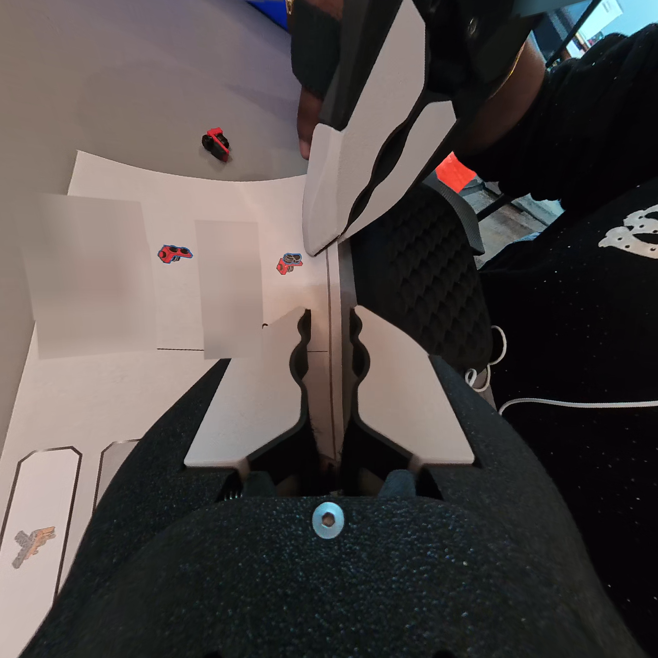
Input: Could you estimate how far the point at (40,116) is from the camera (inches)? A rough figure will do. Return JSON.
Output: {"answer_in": 5}
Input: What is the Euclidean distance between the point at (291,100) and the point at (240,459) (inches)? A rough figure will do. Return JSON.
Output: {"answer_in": 11}
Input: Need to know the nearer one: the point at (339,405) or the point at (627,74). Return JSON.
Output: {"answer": "point at (339,405)"}
